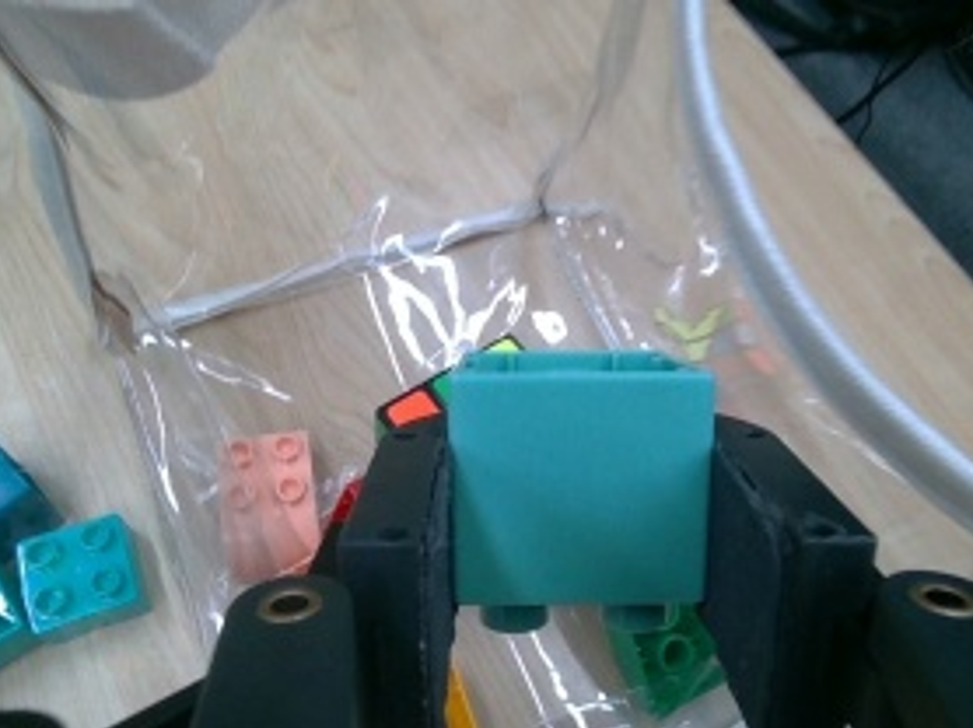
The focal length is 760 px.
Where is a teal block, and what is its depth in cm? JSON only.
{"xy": [579, 474], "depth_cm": 8.8}
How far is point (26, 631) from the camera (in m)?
0.235
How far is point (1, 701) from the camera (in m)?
0.240
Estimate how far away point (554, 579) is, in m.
0.089
